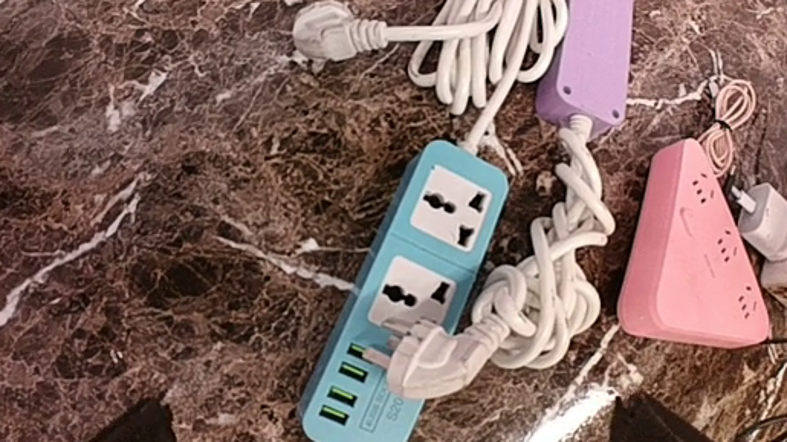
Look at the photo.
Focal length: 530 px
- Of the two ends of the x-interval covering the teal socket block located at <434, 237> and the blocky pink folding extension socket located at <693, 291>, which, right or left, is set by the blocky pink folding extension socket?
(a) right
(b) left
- (a)
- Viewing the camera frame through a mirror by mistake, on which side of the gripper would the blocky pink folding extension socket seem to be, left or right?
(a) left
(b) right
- (a)
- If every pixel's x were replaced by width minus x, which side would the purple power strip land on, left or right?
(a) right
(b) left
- (b)
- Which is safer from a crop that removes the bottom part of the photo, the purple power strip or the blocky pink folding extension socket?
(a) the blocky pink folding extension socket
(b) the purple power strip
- (b)
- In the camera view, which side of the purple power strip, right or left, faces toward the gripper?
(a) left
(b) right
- (a)
